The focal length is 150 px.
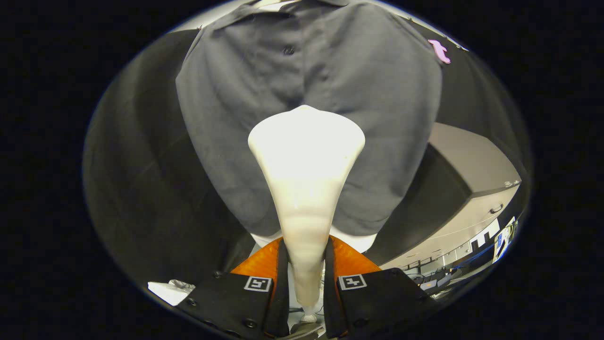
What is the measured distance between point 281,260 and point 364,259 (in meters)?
0.061

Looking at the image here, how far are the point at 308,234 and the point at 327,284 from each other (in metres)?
0.055

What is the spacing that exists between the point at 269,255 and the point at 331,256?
48 mm

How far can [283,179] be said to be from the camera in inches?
4.86

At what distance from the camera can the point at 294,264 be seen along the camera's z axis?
11.0 centimetres

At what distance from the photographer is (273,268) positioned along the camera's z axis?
82mm

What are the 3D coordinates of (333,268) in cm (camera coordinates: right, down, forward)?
(1.8, 7.3, 8.0)

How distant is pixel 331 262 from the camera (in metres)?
0.088

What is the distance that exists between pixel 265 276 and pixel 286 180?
8.7cm

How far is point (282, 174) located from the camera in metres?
0.124

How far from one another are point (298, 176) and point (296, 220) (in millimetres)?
41

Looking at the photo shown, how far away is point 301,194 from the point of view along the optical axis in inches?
4.76

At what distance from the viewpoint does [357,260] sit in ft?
0.286

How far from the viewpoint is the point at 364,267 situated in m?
0.077

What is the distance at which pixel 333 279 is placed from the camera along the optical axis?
0.068 m

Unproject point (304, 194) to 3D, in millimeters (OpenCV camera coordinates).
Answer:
(-2, 20, 121)

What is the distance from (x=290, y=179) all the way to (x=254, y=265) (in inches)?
3.27

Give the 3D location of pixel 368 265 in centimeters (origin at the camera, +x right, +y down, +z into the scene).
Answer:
(4.3, 7.4, 7.9)
